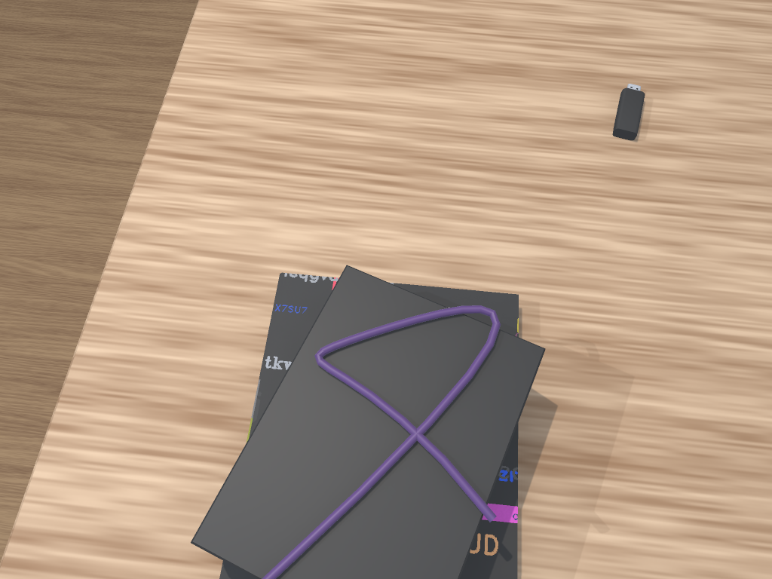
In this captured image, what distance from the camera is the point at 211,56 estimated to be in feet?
1.308

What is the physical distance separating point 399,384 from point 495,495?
0.069 metres

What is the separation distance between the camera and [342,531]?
22.8 centimetres

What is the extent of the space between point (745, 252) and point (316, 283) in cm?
23.8

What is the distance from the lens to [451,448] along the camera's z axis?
24.1 cm

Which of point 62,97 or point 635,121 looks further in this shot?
point 62,97

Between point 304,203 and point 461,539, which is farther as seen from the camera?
point 304,203

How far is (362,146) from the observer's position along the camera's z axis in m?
0.367

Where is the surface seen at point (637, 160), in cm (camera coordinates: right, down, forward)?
(15.1, -7.8, 36.4)

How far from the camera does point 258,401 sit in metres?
0.286

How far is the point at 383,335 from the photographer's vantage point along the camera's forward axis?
0.859 ft

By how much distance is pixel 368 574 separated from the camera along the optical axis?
0.221 m

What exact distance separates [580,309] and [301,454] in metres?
0.168

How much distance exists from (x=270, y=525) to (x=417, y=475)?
0.193 feet

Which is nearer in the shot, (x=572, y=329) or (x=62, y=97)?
(x=572, y=329)

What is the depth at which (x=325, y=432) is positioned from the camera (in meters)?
0.244

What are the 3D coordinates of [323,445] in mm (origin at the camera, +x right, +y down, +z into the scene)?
(-25, 62, 241)

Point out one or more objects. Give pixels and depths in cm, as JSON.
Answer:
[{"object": "box", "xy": [356, 436], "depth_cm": 24.3}]
